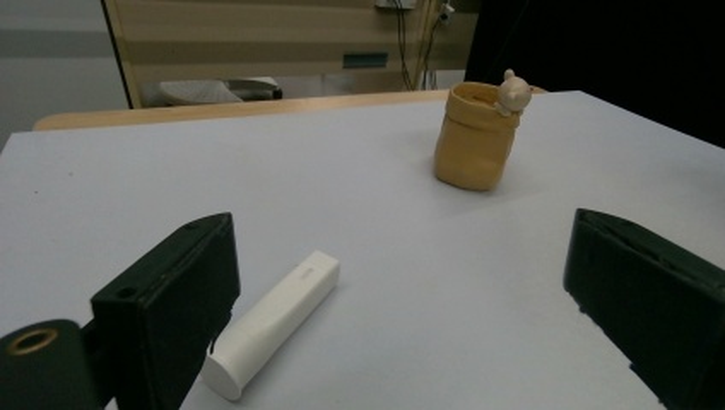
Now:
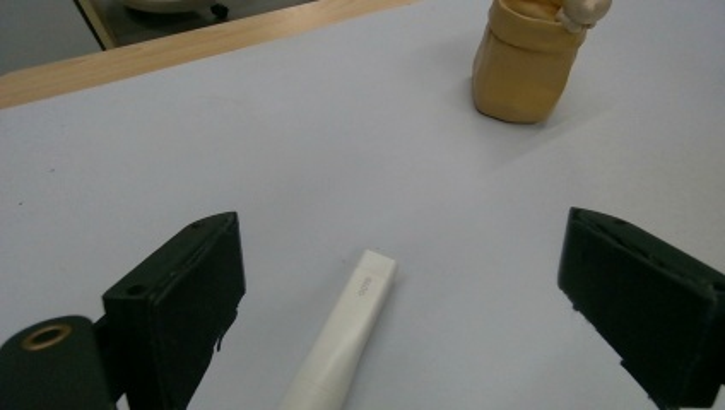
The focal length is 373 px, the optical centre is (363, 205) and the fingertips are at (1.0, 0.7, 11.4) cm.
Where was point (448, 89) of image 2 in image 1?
[415, 162]
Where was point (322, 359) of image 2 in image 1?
[257, 321]
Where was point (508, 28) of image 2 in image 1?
[457, 110]
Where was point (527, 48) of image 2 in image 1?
[472, 126]
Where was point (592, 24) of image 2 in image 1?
[520, 112]
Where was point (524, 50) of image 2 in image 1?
[469, 127]
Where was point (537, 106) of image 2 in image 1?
[483, 174]
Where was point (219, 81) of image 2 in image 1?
[227, 134]
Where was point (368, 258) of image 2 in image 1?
[315, 256]
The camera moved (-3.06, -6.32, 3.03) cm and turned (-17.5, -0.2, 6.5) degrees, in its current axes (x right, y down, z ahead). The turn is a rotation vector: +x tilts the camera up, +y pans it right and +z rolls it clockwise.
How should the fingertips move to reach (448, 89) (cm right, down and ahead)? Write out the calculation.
Same point in image 1: (415, 162)
Lens distortion: small
Corrected for the turn = (415, 162) rotated by (17.5, 0.2, -6.5) degrees = (409, 32)
Disparity in y = 32 - 89 = -57 px
Pixels from centre = 32 - 205 = -173 px
Depth = (focal length * move down - pixels from centre * move ahead) / disparity = (373 * (-6.32) - (-173) * 3.03) / (-57) = (-2357.36 - (-524.19)) / (-57) = -1833.17 / (-57) = 32.2 cm
Right of the camera = (x - centre x) * depth / focal length = (448 - 363) * 32.2 / 373 = 7.3 cm
Down from the camera = (y - centre y) * depth / focal length = (89 - 205) * 32.2 / 373 = -10.0 cm
Offset = (right, down, depth) - fingertips = (7.3, -10.0, 32.2) - (1.0, 0.7, 11.4) = (6.3, -10.7, 20.8) cm
Between the fingers? no
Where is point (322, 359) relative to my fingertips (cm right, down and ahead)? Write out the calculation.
Same point in image 1: (257, 321)
Lens distortion: small
Corrected for the turn = (257, 321) rotated by (17.5, 0.2, -6.5) degrees = (270, 214)
Disparity in y = 214 - 359 = -145 px
Pixels from centre = 214 - 205 = 9 px
Depth = (focal length * move down - pixels from centre * move ahead) / disparity = (373 * (-6.32) - 9 * 3.03) / (-145) = (-2357.36 - 27.27) / (-145) = -2384.63 / (-145) = 16.4 cm
Right of the camera = (x - centre x) * depth / focal length = (322 - 363) * 16.4 / 373 = -1.8 cm
Down from the camera = (y - centre y) * depth / focal length = (359 - 205) * 16.4 / 373 = 6.8 cm
Offset = (right, down, depth) - fingertips = (-1.8, 6.8, 16.4) - (1.0, 0.7, 11.4) = (-2.8, 6.1, 5.0) cm
Between the fingers? no
